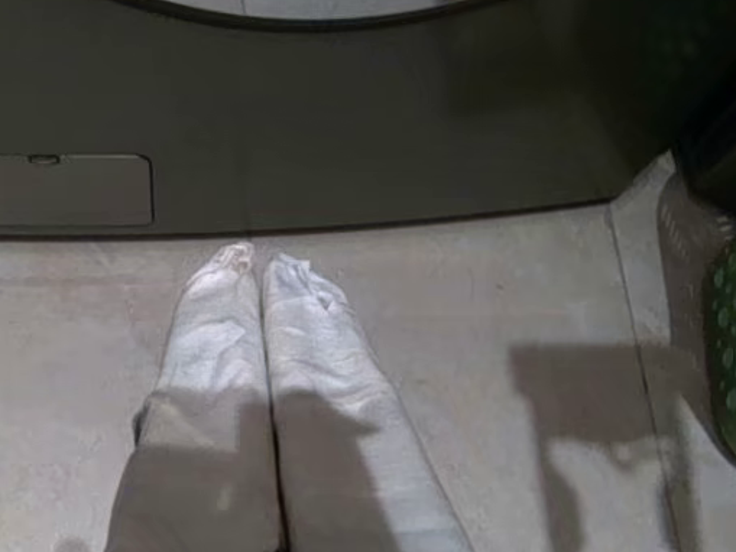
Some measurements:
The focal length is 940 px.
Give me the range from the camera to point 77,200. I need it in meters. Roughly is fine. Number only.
0.73

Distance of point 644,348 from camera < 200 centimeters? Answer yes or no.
Yes

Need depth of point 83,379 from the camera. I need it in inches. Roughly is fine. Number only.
29

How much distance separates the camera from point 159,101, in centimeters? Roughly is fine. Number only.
64

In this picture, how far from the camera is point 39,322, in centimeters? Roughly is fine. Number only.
75

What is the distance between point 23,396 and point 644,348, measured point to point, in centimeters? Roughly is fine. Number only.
51

